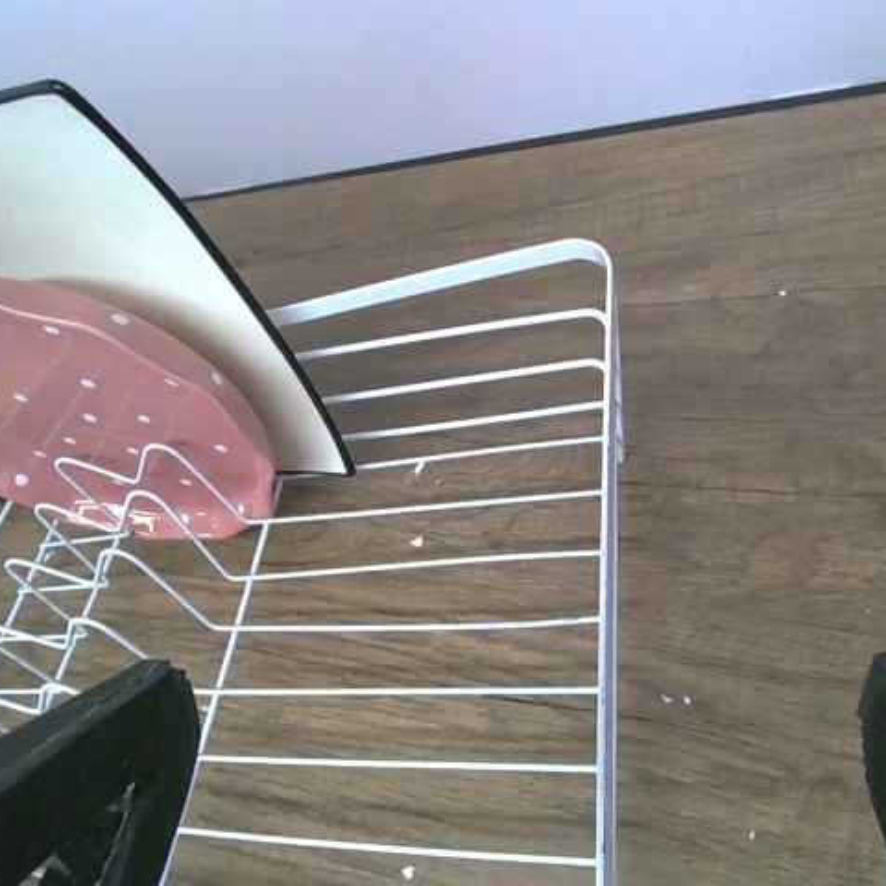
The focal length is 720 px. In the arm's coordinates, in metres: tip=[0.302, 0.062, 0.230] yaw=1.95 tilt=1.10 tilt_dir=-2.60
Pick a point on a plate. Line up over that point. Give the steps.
Plate: pixel (41, 192)
Going straight down, the gripper lands at: (705, 876)
Gap right in the picture ≈ -0.206 m
Gap up in the picture ≈ 0.221 m
Picture right, in the arm's axes = (cos(yaw), sin(yaw)) = (cos(1.95), sin(1.95)) = (-0.370, 0.929)
Picture up, in the arm's axes = (-sin(yaw), cos(yaw)) = (-0.929, -0.370)
Move = gap right × picture right + gap up × picture up = -0.206 × (-0.370, 0.929) + 0.221 × (-0.929, -0.370) = (-0.129, -0.273) m
Target = tip + move = (0.302, 0.062) + (-0.129, -0.273) = (0.173, -0.211) m
Length of the move = √((-0.129)² + (-0.273)²) = 0.302 m
Lined up before the move (within 0.02 m)? 0.302 ≥ 0.02, so no
